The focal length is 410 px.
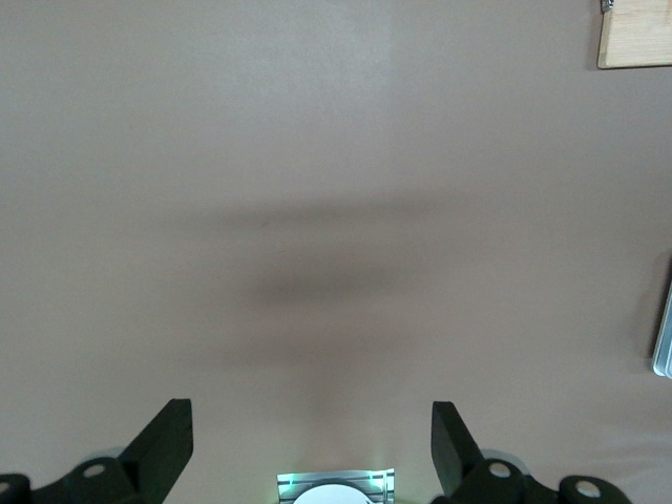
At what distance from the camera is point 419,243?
54.8cm

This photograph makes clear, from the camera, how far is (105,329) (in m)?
0.569

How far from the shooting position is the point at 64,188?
1.663 feet

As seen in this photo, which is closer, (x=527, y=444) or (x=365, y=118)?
(x=365, y=118)

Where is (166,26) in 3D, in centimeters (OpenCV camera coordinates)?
(-19.5, -26.0, 45.5)

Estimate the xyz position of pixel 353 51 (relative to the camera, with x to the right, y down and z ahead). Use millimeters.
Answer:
(16, -238, 472)

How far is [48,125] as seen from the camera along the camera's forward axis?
19.01 inches

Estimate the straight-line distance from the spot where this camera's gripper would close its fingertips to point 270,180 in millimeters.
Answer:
392

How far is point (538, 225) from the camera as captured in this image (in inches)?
21.55

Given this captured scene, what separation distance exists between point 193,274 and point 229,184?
0.441 feet

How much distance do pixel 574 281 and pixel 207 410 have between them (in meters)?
0.575

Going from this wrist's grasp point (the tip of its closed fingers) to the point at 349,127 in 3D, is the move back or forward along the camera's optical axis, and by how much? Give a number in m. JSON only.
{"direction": "forward", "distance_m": 0.334}

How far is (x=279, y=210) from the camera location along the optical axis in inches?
20.76

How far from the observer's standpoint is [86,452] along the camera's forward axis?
25.02 inches

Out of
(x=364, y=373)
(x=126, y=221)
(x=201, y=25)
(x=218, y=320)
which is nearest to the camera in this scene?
(x=201, y=25)

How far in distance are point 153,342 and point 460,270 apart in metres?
0.446

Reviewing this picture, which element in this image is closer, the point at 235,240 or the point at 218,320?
the point at 235,240

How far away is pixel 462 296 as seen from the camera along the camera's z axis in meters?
0.576

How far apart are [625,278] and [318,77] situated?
0.507m

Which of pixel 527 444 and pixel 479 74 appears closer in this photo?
pixel 479 74

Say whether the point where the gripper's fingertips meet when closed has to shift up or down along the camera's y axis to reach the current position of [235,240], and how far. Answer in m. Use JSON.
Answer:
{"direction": "up", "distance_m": 0.083}

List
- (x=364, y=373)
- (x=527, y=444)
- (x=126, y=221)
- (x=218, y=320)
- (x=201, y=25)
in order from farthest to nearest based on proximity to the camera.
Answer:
(x=527, y=444) → (x=364, y=373) → (x=218, y=320) → (x=126, y=221) → (x=201, y=25)

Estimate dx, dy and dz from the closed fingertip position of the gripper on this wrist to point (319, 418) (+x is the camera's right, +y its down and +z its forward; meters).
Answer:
(-0.020, 0.190, 0.469)

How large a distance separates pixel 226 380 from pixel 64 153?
1.214 ft

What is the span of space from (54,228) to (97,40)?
0.781 ft

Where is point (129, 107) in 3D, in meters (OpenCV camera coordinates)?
(-0.249, -0.177, 0.480)

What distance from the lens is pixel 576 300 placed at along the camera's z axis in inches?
23.05
